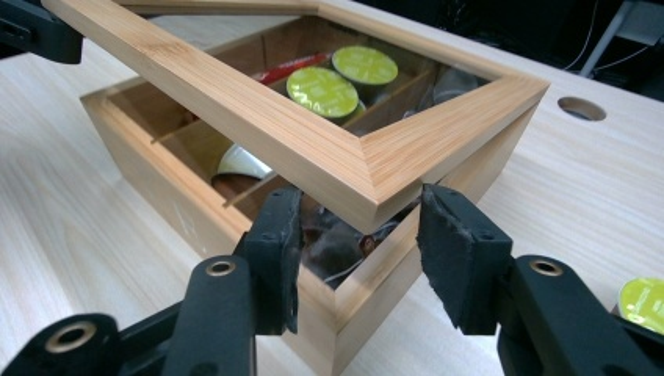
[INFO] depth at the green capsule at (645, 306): 7 inches
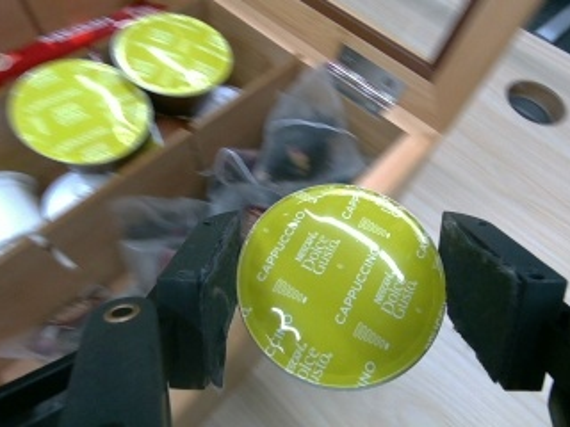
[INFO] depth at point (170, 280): 3 inches
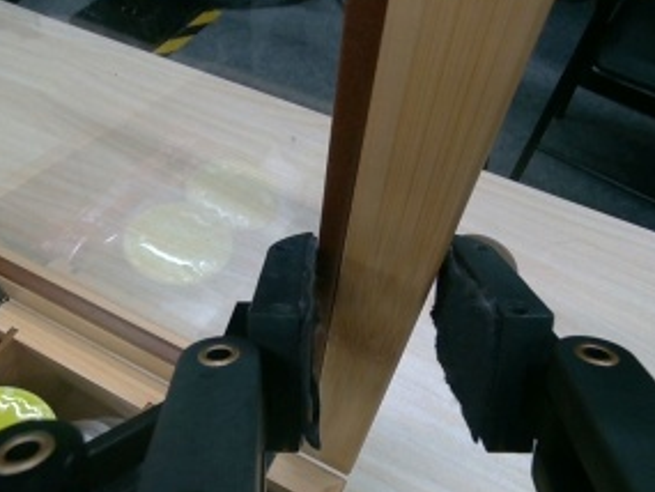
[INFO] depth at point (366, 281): 3 inches
